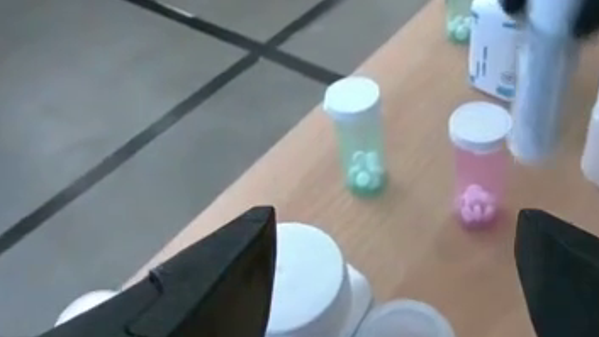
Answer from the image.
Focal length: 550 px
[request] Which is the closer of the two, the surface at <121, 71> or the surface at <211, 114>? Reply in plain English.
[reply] The surface at <211, 114> is the nearer one.
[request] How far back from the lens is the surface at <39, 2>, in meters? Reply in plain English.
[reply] Somewhere near 2.83 m.
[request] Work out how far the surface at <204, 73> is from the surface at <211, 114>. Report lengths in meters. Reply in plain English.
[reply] Close to 0.25 m.
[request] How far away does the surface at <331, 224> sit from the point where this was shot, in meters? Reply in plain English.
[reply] Looks like 0.28 m.
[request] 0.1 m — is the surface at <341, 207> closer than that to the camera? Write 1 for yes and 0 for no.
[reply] 0
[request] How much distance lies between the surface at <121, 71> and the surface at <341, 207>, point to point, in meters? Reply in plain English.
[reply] Estimated: 2.13 m.
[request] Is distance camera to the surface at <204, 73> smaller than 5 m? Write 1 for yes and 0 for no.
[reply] 1
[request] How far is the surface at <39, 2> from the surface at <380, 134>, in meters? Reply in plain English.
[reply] About 2.99 m.
